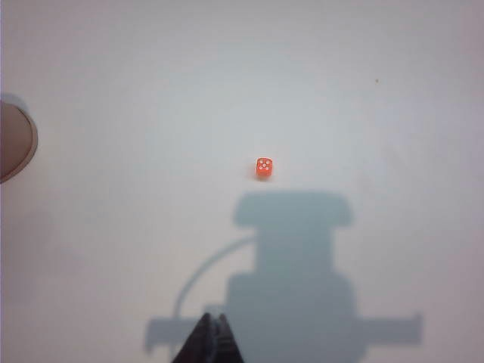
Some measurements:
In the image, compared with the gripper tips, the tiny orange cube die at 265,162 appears higher.
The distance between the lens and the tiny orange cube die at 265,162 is 0.268 m.
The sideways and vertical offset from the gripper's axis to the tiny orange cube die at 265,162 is 0.020 m right and 0.047 m down.
